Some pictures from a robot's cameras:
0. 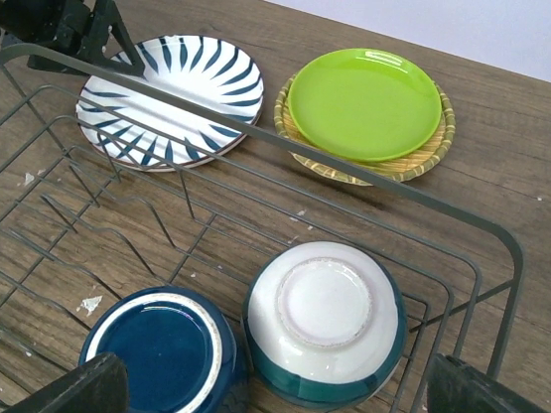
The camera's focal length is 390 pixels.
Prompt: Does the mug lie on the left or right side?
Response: left

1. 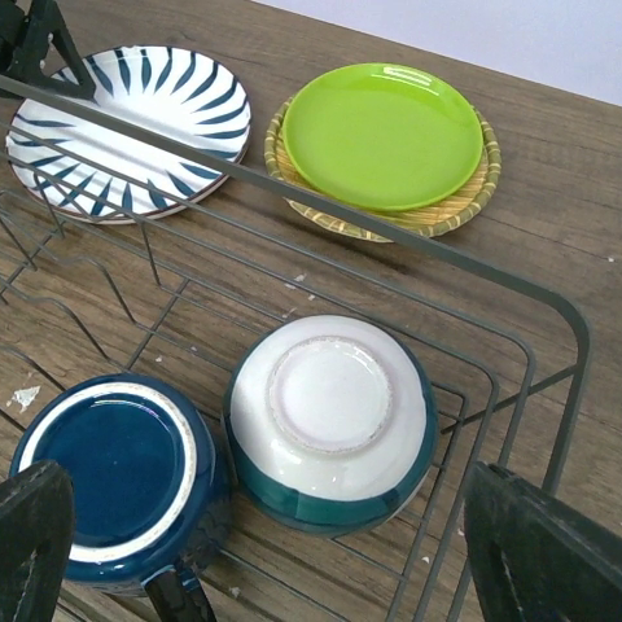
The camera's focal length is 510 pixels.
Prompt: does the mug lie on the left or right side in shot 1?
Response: left

